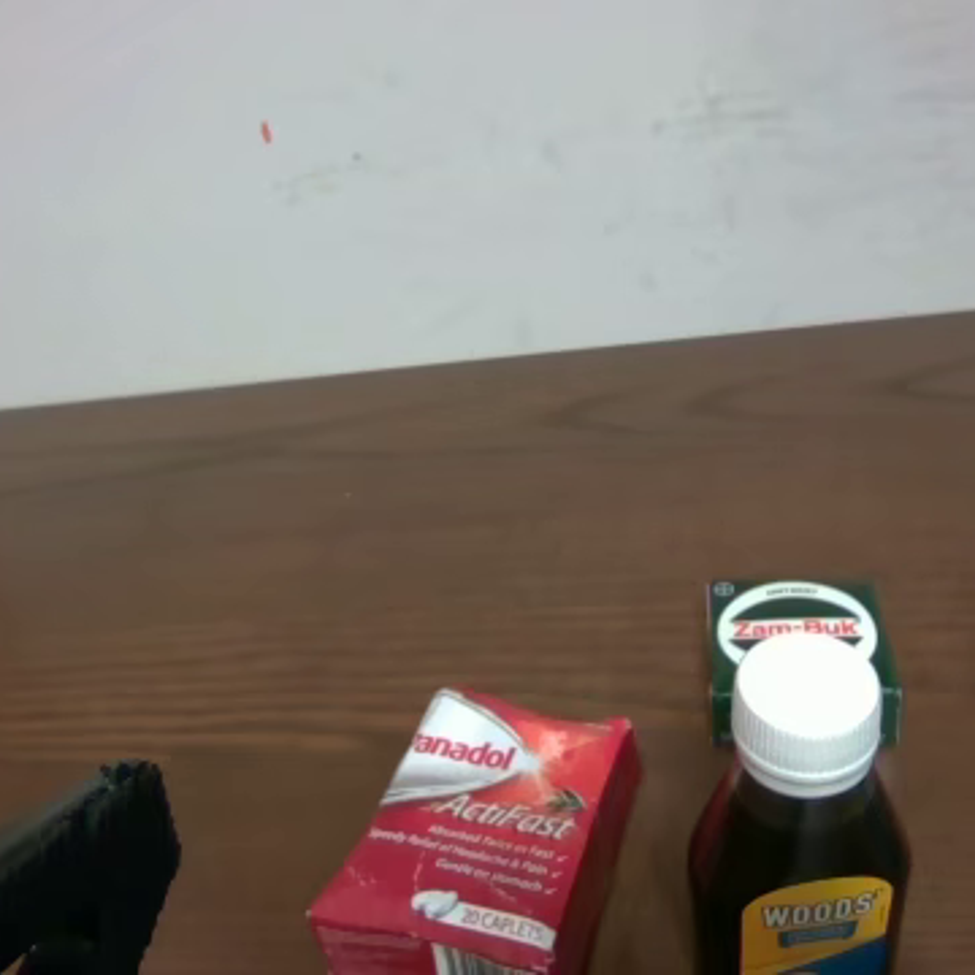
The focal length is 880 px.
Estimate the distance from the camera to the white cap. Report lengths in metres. That's 0.175 meters.
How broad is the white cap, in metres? About 0.029 meters.
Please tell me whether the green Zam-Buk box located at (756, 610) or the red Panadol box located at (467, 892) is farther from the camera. The green Zam-Buk box is deeper.
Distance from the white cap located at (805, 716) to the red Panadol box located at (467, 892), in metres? Straight line: 0.114 meters.
